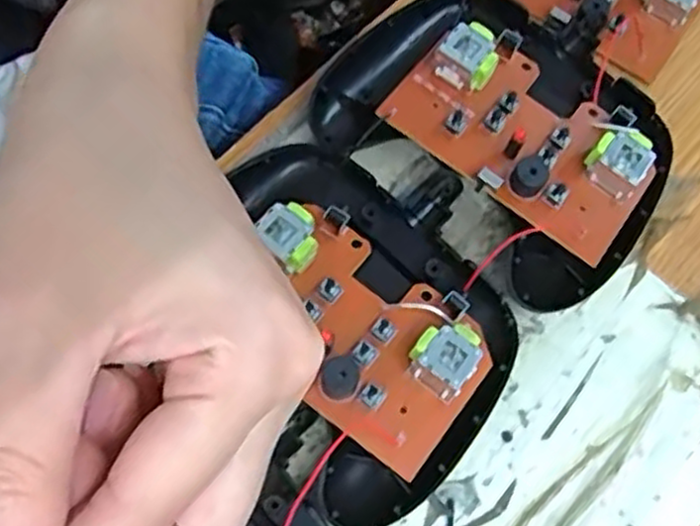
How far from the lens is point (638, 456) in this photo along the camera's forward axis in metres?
0.248

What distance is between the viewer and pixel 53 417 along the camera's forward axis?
13.7 cm

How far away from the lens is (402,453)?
0.757ft

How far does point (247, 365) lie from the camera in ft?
0.460

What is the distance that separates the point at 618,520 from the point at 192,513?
0.155 m

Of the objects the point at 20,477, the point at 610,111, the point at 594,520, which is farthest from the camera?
the point at 610,111

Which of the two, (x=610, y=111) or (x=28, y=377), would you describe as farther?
(x=610, y=111)

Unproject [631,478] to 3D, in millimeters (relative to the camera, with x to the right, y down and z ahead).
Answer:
(95, 73, 247)

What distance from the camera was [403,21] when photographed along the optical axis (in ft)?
0.939

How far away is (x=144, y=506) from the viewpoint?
0.444 feet

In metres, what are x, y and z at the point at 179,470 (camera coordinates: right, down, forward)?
(-0.030, 0.037, 0.137)

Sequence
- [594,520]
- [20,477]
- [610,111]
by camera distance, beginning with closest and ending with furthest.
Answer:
1. [20,477]
2. [594,520]
3. [610,111]

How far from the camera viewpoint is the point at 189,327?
0.143m

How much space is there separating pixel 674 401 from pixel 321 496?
12.5cm

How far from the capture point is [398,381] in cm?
24.0

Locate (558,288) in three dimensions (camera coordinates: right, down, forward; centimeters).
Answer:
(7.1, 0.9, 25.0)

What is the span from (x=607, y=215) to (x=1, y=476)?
0.651 ft

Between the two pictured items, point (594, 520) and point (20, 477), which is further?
point (594, 520)

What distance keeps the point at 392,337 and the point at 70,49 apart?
12.7cm

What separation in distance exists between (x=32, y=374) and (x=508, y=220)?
0.179 m

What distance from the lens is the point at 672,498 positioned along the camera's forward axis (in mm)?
244

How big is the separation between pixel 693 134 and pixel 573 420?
5.02 inches

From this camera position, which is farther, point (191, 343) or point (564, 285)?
point (564, 285)
